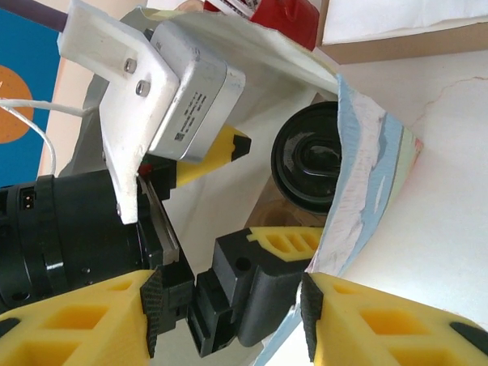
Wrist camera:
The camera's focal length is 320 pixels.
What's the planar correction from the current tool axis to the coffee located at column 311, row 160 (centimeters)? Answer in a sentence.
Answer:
It's 5.7 centimetres right and 2.3 centimetres down.
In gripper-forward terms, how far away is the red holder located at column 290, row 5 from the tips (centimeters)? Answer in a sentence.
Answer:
It's 32.0 centimetres.
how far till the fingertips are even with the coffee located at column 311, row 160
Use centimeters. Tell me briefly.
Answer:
Something like 13.8 centimetres.
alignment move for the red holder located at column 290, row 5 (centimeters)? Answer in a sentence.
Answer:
Shift 6.4 centimetres right and 7.9 centimetres up.
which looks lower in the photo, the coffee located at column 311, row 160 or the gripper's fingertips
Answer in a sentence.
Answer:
The gripper's fingertips are lower in the photo.
